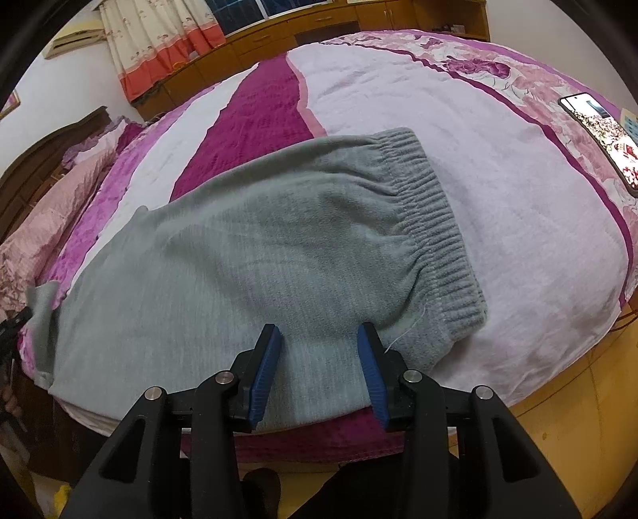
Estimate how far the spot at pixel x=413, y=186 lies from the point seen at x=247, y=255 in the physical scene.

around 10.0 centimetres

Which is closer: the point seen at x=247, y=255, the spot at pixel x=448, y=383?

the spot at pixel x=448, y=383

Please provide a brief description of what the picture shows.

A grey knitted garment lies on a bed with a pink, white and purple cover, while black gripper jaws with blue pads extend towards it.

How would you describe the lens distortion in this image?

Strong wide-angle, fisheye-like distortion.

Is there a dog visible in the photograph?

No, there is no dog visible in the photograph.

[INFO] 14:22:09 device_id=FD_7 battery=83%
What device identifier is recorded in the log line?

The recorded device identifier is FD_7.

